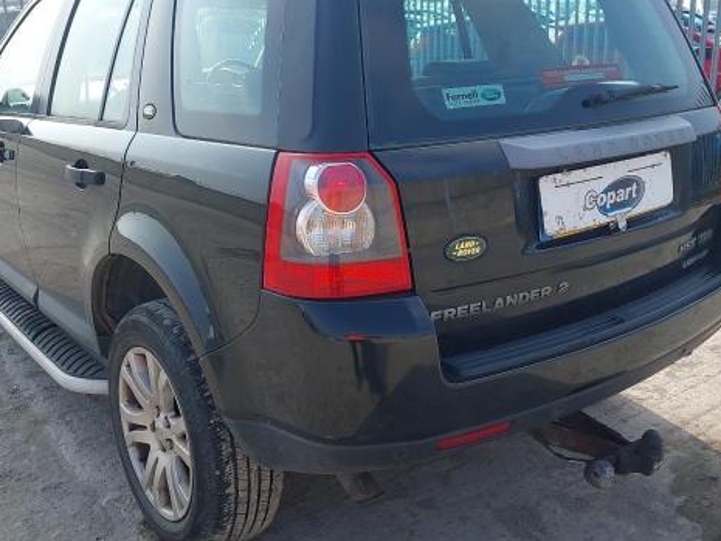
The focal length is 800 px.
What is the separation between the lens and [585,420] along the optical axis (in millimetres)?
2689

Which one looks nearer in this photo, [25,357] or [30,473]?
[30,473]

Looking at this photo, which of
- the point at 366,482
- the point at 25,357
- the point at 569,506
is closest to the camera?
the point at 366,482

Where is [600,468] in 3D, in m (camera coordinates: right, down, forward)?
(0.74, 0.61, 2.52)

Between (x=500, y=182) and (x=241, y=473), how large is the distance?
112 cm

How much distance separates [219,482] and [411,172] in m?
1.08

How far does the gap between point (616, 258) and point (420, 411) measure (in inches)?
31.6

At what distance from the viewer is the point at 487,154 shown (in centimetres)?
206

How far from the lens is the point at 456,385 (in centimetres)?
201

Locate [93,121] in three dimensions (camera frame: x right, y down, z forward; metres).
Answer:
(-0.96, -0.54, 2.86)

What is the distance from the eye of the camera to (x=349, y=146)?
191 centimetres

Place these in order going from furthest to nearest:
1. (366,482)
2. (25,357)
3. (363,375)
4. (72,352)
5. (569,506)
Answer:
(25,357), (72,352), (569,506), (366,482), (363,375)

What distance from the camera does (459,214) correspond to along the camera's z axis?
6.59 ft

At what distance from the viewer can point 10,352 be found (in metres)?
4.24

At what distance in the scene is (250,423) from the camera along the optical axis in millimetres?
2130

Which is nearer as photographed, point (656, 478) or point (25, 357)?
point (656, 478)

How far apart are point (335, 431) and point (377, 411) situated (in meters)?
0.12

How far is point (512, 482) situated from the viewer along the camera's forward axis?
2966mm

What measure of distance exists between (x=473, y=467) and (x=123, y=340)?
1380 millimetres

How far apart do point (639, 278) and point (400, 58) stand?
1.05 meters

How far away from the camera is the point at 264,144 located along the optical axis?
2.04 metres

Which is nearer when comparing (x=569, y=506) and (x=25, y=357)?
(x=569, y=506)

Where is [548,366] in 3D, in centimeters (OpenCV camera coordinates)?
(49, 25, 215)
